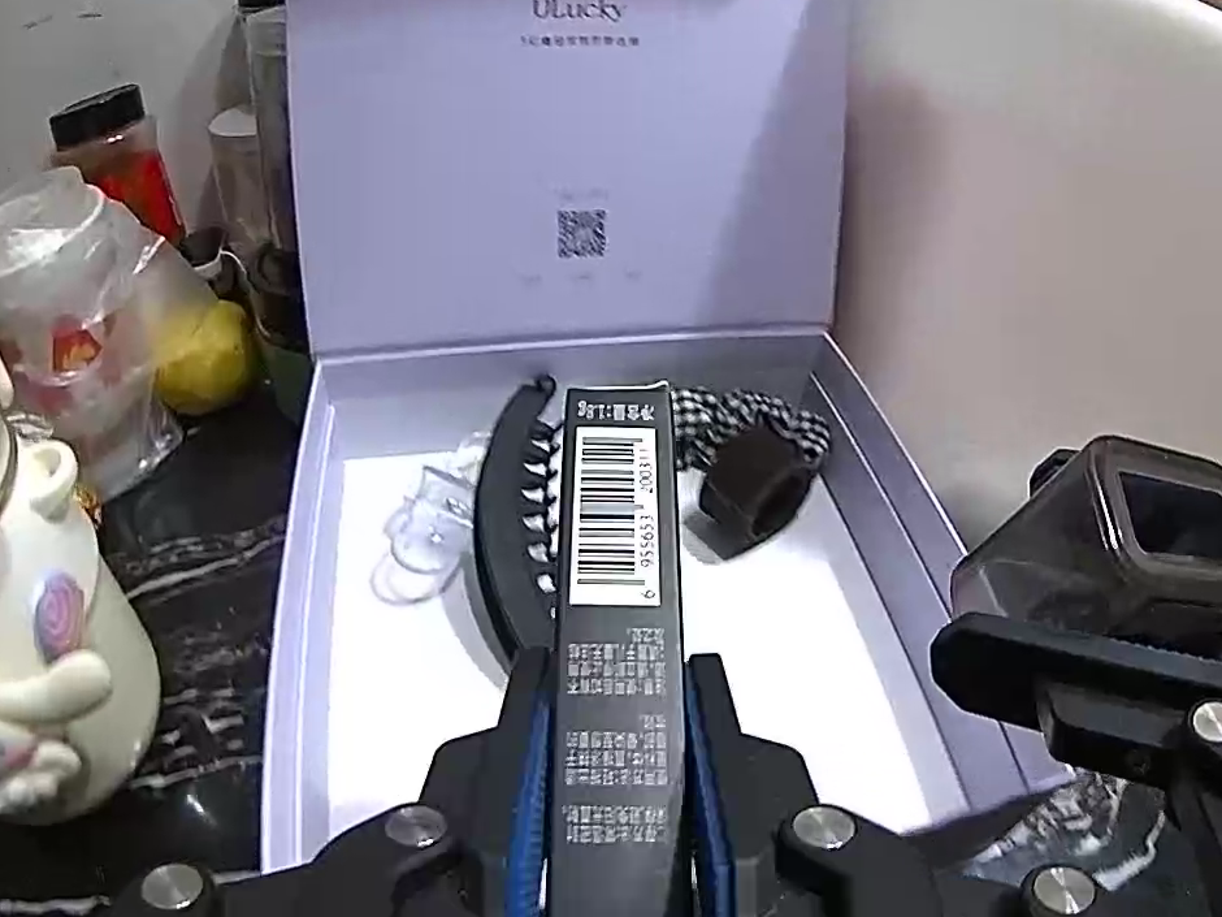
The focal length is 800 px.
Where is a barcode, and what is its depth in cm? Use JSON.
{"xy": [614, 518], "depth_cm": 12.0}
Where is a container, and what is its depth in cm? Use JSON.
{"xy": [1135, 552], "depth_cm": 9.9}
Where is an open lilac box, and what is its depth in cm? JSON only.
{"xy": [303, 630], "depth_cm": 24.3}
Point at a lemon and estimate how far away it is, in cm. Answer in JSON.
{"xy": [212, 363], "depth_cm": 34.3}
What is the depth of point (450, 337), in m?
0.318
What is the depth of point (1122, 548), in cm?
9.9
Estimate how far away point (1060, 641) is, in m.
0.103
